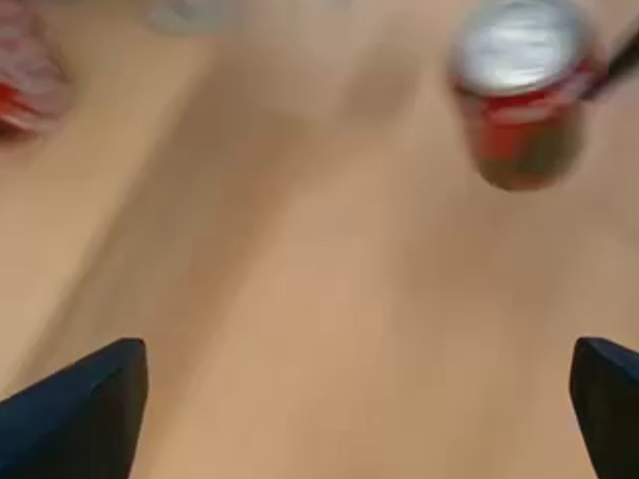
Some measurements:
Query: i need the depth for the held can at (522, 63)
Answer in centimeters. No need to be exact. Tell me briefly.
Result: Maybe 28 centimetres.
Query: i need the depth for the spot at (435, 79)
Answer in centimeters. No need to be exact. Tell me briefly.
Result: Maybe 49 centimetres.
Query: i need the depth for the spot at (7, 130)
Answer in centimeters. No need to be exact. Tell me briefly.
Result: Maybe 28 centimetres.
